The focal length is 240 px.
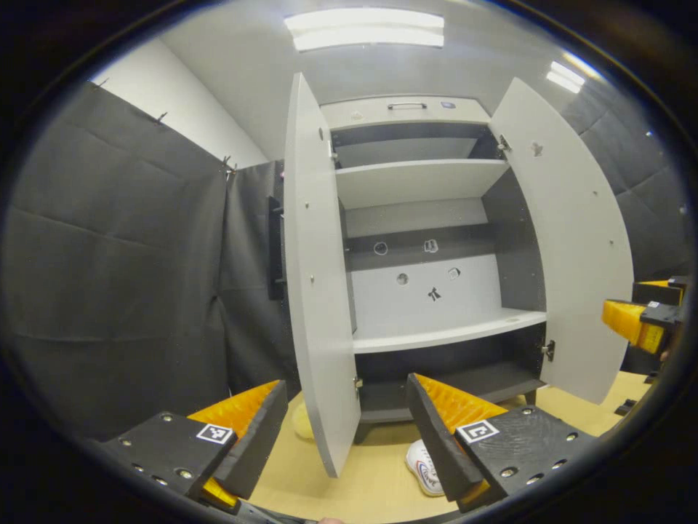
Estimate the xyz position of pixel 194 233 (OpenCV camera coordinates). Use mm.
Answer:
(-763, -166, 963)

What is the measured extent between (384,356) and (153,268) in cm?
97.5

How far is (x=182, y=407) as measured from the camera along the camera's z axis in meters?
0.589

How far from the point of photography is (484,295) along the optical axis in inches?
25.10

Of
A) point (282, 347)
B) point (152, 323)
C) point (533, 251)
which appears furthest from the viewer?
point (282, 347)

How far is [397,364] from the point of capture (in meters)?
0.681

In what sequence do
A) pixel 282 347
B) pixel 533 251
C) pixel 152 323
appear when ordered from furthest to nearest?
pixel 282 347 > pixel 152 323 > pixel 533 251

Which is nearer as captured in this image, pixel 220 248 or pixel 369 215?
pixel 369 215

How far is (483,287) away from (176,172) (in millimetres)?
1491

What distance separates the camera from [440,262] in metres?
0.699

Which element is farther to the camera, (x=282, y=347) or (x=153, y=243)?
(x=282, y=347)

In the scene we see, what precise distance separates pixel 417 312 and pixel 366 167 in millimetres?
506

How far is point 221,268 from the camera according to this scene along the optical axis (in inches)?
41.52

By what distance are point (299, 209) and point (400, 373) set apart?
67.7 cm

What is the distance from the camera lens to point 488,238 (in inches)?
26.18

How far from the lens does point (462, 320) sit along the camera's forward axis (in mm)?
643

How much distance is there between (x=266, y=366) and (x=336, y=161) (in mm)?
1049

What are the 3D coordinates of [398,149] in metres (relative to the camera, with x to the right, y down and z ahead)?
(0.182, -0.463, 0.742)

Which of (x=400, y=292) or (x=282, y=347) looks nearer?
(x=400, y=292)

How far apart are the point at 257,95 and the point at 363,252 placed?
2.544 m

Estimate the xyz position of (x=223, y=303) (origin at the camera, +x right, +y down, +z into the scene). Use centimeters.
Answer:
(-62.7, 23.3, 102.8)

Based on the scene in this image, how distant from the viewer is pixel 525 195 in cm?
45.0

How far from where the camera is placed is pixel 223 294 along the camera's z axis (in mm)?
1034
